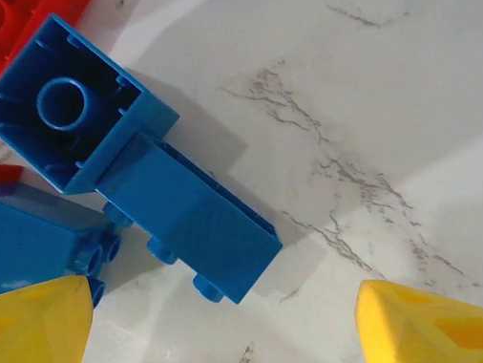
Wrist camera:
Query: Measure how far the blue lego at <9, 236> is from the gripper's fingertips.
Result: 59 mm
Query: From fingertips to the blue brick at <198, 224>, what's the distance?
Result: 19 mm
